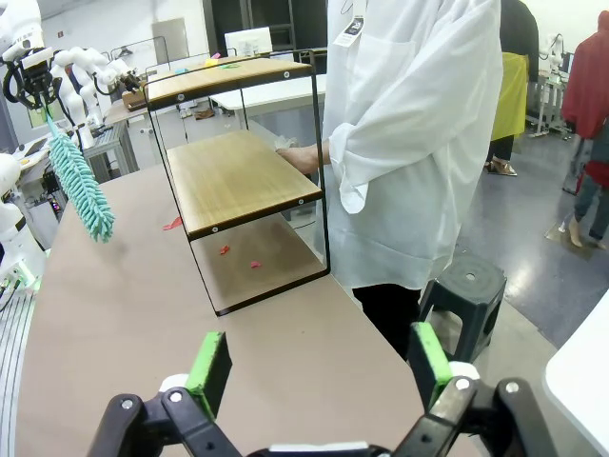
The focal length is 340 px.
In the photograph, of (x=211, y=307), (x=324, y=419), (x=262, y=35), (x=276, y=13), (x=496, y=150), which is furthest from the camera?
(x=276, y=13)

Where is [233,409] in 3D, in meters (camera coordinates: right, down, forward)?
(-0.090, 0.219, 0.392)

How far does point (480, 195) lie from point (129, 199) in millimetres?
2318

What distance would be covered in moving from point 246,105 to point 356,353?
1.611m

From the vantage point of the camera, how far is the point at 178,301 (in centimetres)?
56.2

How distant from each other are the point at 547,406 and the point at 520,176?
2145mm

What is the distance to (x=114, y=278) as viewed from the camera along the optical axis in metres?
0.626

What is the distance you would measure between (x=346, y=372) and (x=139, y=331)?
1.117 feet

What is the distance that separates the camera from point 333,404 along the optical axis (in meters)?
0.388

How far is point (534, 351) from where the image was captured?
1212mm

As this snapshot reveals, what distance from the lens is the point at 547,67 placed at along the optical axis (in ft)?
10.255

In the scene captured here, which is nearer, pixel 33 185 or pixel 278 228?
pixel 278 228

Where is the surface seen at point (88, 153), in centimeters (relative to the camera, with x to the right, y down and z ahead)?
(-144.2, -56.1, 193.2)

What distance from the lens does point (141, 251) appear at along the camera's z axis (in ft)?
2.282

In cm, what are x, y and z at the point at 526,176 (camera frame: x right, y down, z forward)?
(192.6, -53.0, 250.9)

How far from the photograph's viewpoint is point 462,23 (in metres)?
0.366

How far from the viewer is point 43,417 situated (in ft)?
1.184

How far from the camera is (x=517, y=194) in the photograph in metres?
2.296

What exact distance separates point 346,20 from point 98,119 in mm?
2539

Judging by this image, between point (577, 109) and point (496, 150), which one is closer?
point (577, 109)

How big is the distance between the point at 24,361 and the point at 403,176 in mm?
772

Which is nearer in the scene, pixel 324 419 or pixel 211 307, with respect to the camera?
pixel 324 419

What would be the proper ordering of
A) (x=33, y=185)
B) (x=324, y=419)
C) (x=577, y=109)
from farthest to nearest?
(x=33, y=185)
(x=577, y=109)
(x=324, y=419)
